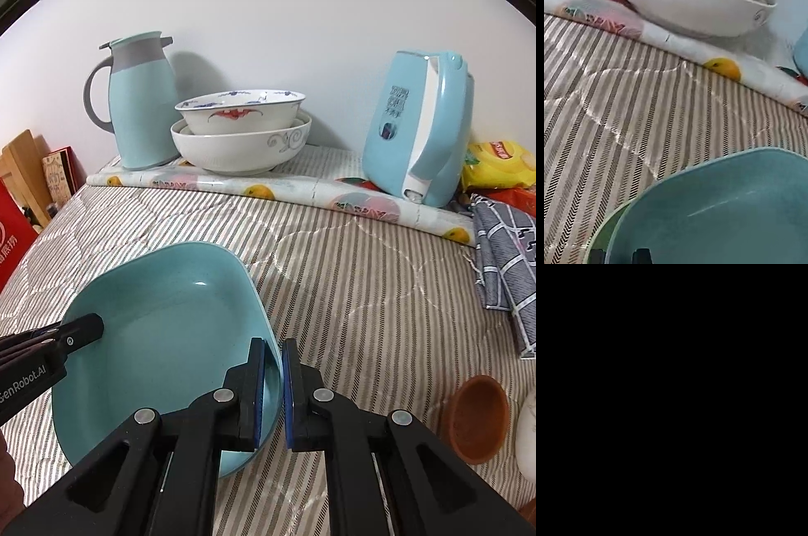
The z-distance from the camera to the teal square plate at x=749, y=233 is 6.0 in.
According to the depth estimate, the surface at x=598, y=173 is 7.4 in from the camera.
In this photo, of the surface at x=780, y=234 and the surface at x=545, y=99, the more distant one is the surface at x=545, y=99.
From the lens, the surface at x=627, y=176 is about 7.7 in away.
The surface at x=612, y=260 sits 4.2 in from the camera.
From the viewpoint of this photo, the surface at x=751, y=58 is 12.7 in away.
